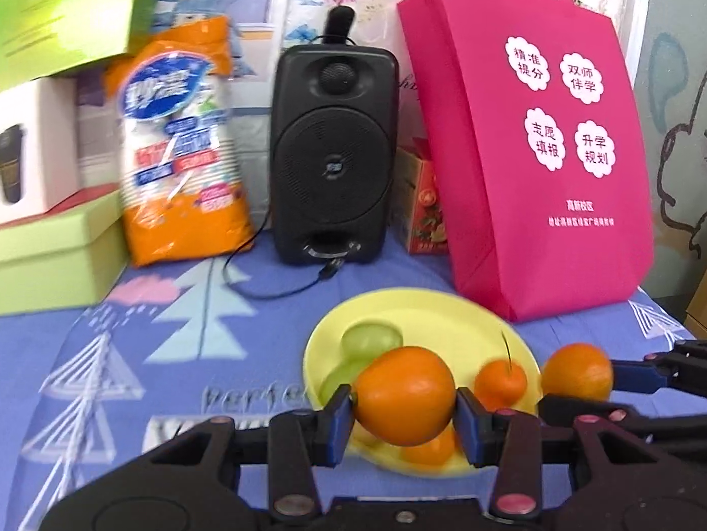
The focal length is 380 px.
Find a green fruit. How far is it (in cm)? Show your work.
Location: (365, 340)
Endpoints: (341, 340), (403, 340)
Span in pixels = 403 - 341 = 62 px
Physical span: about 4.6 cm
Depth = focal length * physical span / span in pixels = 380 * 4.6 / 62 = 28.2 cm
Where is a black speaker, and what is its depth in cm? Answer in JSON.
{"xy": [334, 104], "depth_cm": 31.8}
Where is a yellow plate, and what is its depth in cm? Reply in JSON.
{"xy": [464, 333], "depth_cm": 34.0}
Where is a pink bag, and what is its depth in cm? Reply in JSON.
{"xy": [531, 120], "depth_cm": 35.2}
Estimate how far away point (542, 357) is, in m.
0.327
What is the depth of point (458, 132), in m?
0.329
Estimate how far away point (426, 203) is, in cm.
41.6
